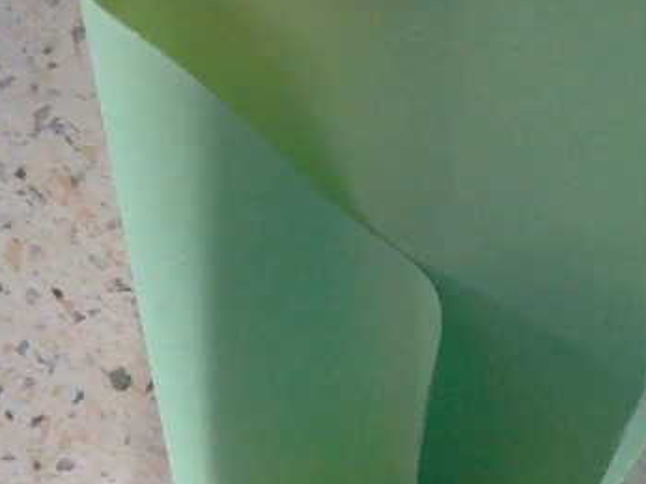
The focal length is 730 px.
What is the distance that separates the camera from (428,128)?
92mm

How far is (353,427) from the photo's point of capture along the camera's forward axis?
93 millimetres

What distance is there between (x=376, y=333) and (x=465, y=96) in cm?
3.2

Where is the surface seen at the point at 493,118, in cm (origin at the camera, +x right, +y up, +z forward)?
(2.1, 1.5, 8.9)

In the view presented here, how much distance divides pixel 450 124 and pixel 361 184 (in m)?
0.014

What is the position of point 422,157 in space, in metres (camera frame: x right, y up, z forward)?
(0.013, 0.011, 0.092)

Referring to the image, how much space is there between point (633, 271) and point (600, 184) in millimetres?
11

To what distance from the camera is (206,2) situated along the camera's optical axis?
0.106 metres

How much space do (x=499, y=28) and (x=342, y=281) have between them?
0.037 metres

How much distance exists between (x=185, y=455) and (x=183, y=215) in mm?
34

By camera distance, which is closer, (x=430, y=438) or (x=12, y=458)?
(x=430, y=438)

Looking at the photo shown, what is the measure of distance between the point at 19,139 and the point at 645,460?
0.105 meters

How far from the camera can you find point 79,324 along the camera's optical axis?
0.116 m

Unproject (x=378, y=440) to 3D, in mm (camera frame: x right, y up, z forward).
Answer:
(7, -25, 92)

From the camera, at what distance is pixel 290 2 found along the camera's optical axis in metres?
0.101

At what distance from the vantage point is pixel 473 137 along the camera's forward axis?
90 mm

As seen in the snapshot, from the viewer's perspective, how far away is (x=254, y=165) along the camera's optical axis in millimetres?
101

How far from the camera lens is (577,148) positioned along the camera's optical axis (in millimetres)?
85

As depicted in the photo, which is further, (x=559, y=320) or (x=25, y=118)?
(x=25, y=118)

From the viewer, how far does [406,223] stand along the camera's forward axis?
0.092 metres

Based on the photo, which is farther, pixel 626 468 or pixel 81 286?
pixel 81 286
